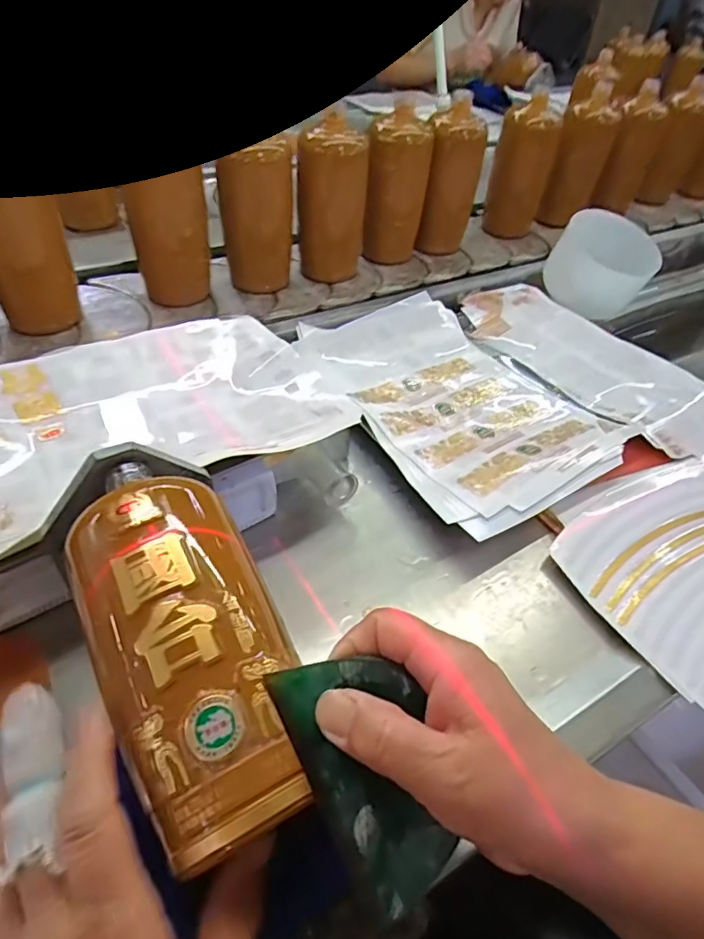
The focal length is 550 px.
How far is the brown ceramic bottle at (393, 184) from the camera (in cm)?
72.0
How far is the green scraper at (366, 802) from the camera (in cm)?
21.7
